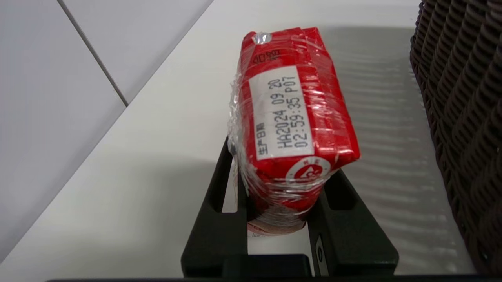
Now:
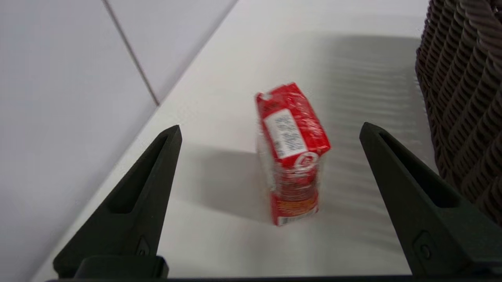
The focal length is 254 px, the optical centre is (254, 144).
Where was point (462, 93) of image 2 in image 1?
[468, 81]
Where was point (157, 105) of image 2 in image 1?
[125, 105]
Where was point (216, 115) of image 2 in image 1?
[191, 116]
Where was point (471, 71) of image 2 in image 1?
[478, 55]
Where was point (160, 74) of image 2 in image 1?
[128, 72]
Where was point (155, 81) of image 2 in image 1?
[123, 80]
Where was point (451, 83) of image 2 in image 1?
[453, 72]
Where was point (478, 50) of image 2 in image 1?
[488, 28]
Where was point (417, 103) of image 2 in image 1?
[414, 96]
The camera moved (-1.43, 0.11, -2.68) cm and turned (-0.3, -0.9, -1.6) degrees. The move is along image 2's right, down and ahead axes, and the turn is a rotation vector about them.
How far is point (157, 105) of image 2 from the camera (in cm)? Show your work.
In image 1: (125, 105)
Lens distortion: small
Without the rotation = (125, 105) rotated by (0.3, 0.9, 1.6) degrees = (131, 100)
Parallax in x = 131 - 157 = -26 px
Pixels from centre = 131 - 254 = -123 px
Depth = (focal length * move right - pixels from centre * move ahead) / parallax = (254 * (-1.43) - (-123) * (-2.68)) / (-26) = (-363.22 - 329.64) / (-26) = -692.86 / (-26) = 26.6 cm
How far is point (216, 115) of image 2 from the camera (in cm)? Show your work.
In image 1: (191, 116)
Lens distortion: small
Without the rotation = (191, 116) rotated by (0.3, 0.9, 1.6) degrees = (196, 113)
Parallax in x = 196 - 216 = -20 px
Pixels from centre = 196 - 254 = -58 px
Depth = (focal length * move right - pixels from centre * move ahead) / parallax = (254 * (-1.43) - (-58) * (-2.68)) / (-20) = (-363.22 - 155.44) / (-20) = -518.66 / (-20) = 25.9 cm
